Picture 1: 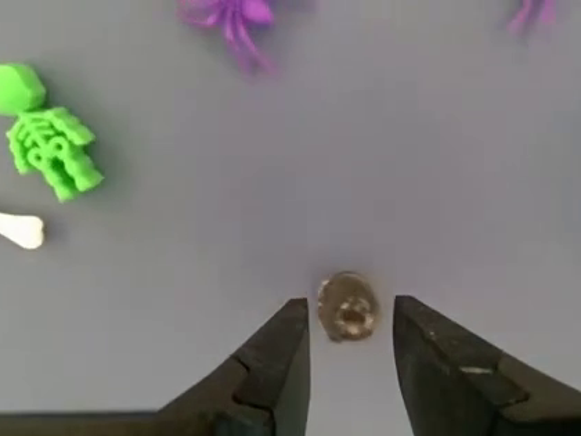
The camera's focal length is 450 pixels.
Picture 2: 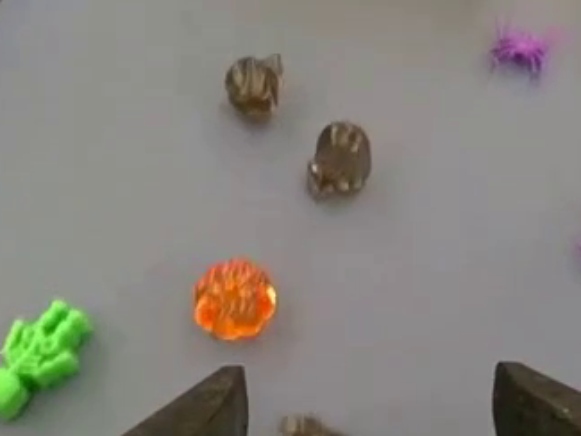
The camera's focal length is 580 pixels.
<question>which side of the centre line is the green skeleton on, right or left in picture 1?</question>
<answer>Left.</answer>
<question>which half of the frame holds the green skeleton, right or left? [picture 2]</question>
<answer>Left.</answer>
